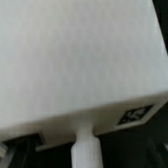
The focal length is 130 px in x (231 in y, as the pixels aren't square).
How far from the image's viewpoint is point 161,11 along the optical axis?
0.480 feet

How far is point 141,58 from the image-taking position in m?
0.074

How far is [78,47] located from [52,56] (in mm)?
15

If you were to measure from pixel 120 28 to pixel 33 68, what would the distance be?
51 millimetres

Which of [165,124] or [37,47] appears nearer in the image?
[37,47]

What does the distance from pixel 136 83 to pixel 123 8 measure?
2.9cm

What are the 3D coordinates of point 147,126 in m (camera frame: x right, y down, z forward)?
(0.054, 0.020, 0.111)

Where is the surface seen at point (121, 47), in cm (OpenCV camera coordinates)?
(2.1, -1.2, 7.4)

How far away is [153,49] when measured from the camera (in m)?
0.076

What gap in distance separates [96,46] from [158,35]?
3.8cm

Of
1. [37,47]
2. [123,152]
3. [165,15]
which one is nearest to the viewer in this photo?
[37,47]

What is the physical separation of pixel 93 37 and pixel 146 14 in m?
0.035

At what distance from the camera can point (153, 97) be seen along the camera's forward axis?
0.071 meters

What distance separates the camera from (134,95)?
0.068 metres

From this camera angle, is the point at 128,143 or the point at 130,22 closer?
the point at 130,22

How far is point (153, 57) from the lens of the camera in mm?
74

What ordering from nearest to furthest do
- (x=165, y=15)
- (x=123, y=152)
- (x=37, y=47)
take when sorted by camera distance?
(x=37, y=47) → (x=123, y=152) → (x=165, y=15)

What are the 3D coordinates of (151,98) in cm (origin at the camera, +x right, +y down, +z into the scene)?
(3.7, 0.4, 7.2)

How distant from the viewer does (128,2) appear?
3.24 inches

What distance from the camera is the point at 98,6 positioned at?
3.14 inches

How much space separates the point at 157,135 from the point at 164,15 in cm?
8.0

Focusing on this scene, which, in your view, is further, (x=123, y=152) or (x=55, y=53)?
(x=123, y=152)

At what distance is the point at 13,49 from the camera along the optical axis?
2.68 inches
